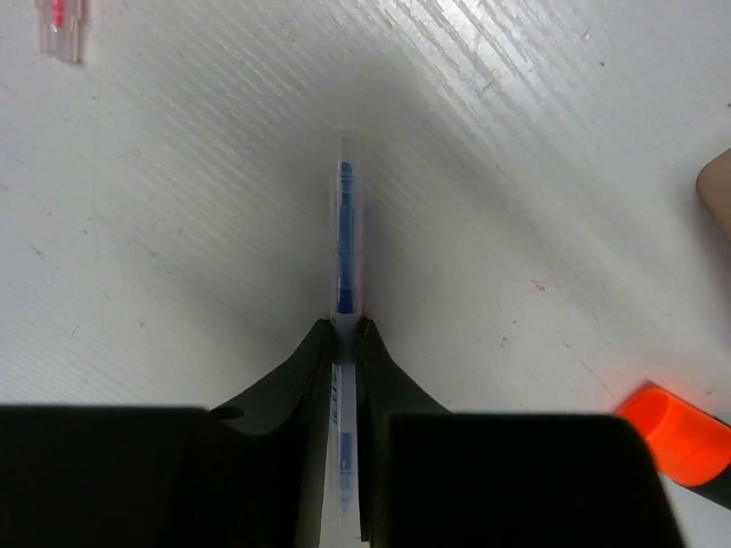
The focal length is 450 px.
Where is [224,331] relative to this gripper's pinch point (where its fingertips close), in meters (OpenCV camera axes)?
(-0.041, 0.001, 0.001)

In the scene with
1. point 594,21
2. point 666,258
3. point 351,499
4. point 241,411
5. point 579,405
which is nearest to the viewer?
point 241,411

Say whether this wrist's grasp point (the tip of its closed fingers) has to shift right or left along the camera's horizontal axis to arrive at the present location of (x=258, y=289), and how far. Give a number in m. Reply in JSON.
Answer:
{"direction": "left", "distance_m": 0.028}

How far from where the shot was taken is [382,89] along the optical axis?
11.7 centimetres

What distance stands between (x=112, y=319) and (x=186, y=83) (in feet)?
0.27

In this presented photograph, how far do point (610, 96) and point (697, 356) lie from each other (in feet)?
0.31

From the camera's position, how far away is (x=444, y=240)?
0.439 feet

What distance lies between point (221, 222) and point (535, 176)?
3.62 inches

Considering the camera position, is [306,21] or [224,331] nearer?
[306,21]

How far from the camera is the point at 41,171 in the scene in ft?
0.42

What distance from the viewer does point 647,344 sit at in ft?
0.48

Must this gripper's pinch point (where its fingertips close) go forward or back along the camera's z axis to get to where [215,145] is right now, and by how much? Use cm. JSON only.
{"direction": "back", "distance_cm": 2.5}

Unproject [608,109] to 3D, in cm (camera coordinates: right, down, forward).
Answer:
(6.4, -4.5, 11.7)

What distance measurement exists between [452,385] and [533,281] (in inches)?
1.81

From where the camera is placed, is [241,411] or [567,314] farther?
[567,314]

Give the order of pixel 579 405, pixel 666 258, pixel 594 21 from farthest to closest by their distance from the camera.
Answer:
pixel 579 405 > pixel 666 258 > pixel 594 21

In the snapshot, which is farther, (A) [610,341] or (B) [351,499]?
(B) [351,499]

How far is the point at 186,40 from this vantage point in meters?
0.11

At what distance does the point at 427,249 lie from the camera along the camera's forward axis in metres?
0.14

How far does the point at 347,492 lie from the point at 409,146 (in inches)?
5.36

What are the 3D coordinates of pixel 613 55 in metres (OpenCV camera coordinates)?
(0.063, -0.057, 0.111)

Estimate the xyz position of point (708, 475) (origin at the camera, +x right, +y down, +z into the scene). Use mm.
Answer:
(116, 66, 150)

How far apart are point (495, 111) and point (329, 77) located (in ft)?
0.15

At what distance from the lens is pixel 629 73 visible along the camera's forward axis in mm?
113

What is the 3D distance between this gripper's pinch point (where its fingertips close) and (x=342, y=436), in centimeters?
4.3

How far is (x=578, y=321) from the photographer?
144 mm

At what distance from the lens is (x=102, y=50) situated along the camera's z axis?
115 millimetres
